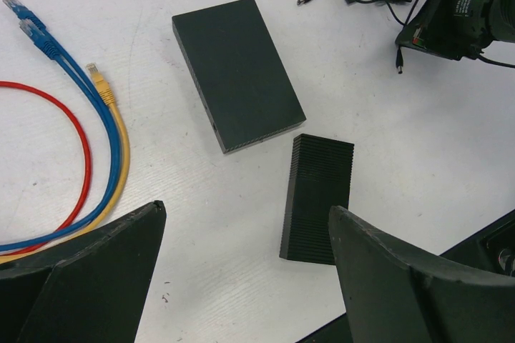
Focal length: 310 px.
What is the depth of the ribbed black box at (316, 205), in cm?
34.3
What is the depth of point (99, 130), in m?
0.33
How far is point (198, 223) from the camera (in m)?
0.34
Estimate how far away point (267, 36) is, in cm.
35.7
